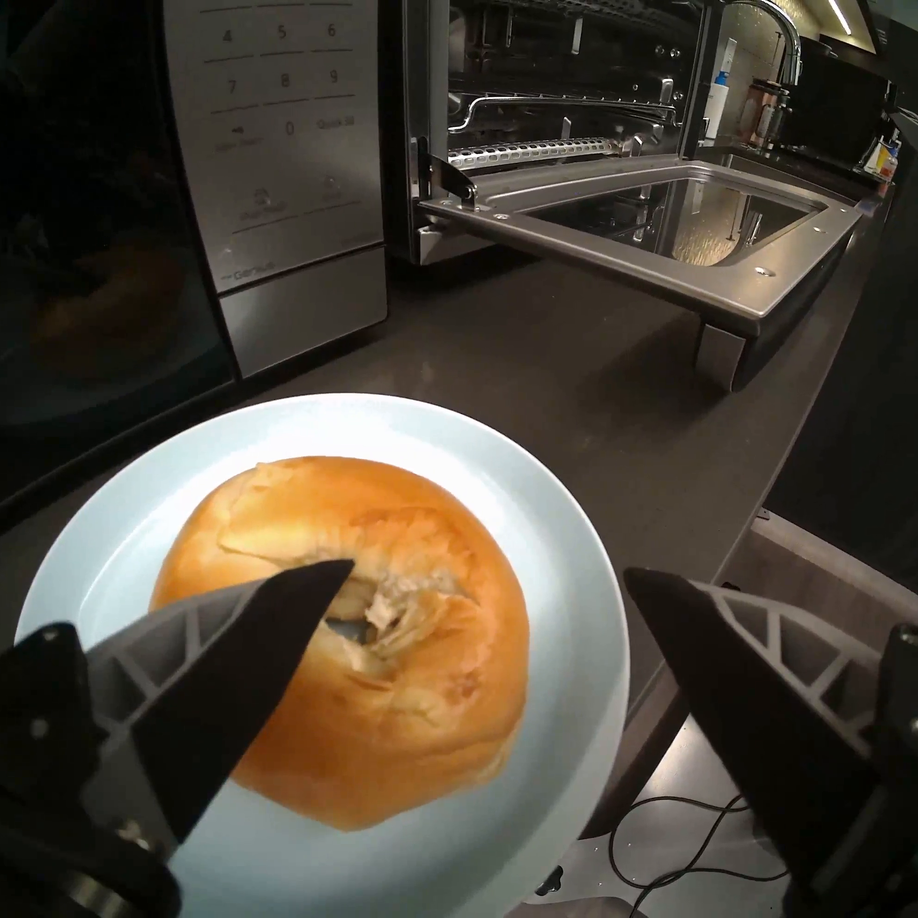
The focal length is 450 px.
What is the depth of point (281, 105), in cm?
14.4
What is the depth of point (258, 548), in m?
0.102
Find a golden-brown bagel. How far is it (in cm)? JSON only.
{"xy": [411, 530], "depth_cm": 10.8}
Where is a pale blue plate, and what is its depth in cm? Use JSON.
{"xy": [569, 545], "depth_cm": 15.4}
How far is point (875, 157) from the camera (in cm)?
116.3
